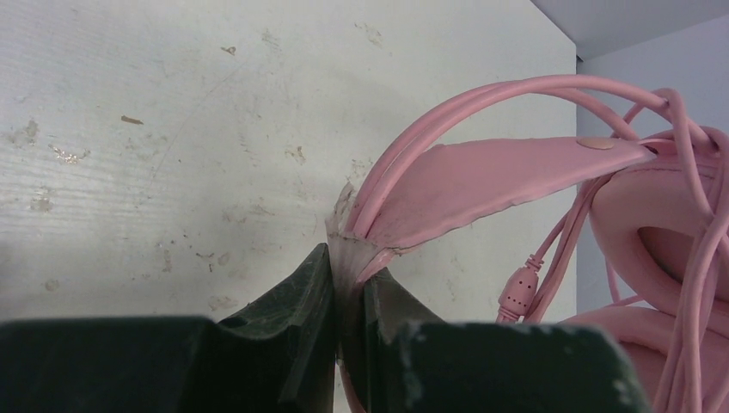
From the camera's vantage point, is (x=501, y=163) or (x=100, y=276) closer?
(x=501, y=163)

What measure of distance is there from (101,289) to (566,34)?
2.642 feet

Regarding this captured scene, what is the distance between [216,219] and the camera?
0.903ft

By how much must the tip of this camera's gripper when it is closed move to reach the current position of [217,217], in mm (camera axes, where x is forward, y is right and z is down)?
(126, -103, -12)

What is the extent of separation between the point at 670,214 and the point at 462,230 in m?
0.316

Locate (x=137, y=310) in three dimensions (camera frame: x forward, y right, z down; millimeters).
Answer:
(241, -147, 65)

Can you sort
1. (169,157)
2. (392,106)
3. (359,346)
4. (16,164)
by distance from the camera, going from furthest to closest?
(392,106), (169,157), (16,164), (359,346)

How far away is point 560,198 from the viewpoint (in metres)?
0.642

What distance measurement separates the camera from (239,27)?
29.2 centimetres

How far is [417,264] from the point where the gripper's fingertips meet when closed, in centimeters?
27.1

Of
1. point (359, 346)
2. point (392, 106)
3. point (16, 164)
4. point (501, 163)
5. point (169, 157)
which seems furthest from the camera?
point (392, 106)

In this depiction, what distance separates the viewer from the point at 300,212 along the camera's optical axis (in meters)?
0.320

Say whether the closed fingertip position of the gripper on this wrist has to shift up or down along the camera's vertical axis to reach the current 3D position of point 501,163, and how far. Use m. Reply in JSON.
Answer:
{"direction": "up", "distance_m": 0.033}

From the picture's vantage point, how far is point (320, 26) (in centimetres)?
34.0

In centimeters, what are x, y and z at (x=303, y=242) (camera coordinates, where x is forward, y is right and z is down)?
(32.1, -5.0, 2.7)

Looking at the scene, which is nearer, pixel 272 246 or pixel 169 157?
pixel 169 157

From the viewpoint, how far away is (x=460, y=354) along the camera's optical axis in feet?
0.106

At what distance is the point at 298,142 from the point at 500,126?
332 mm

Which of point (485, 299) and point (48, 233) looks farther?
point (485, 299)

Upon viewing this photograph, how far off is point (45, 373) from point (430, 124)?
0.402ft

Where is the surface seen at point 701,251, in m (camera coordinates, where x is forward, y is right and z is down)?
(0.136, 0.125, 0.015)

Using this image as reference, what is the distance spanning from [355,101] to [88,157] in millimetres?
224

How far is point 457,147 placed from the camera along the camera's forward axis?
0.452 ft

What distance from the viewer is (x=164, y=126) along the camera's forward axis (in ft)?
0.838

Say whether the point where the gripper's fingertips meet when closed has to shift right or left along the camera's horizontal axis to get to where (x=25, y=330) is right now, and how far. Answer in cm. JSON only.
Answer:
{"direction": "left", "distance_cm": 2.6}

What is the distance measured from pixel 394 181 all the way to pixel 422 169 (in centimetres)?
1.5

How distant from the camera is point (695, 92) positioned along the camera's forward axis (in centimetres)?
61.9
